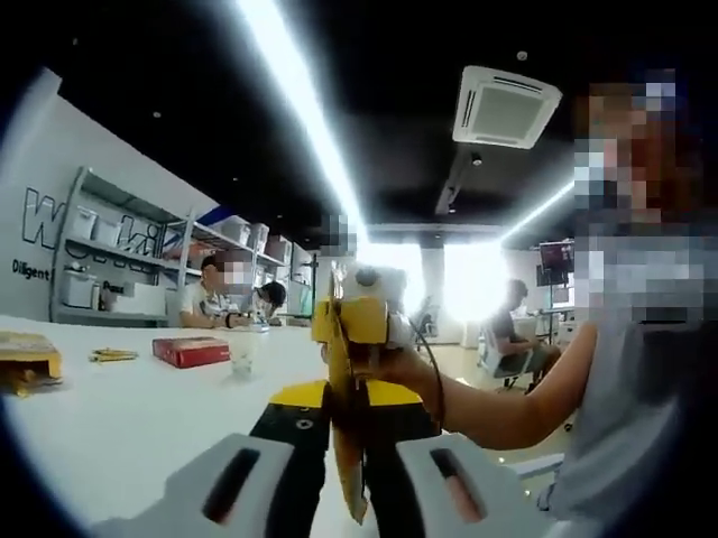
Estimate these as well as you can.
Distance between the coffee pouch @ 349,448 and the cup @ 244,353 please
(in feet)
About 1.6 feet
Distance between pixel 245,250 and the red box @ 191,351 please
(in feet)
About 10.7 feet
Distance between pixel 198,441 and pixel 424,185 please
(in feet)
About 12.8 feet
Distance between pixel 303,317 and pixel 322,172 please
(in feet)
About 7.0 feet
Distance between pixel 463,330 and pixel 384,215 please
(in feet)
About 9.7 feet
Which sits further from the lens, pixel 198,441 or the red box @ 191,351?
The red box @ 191,351
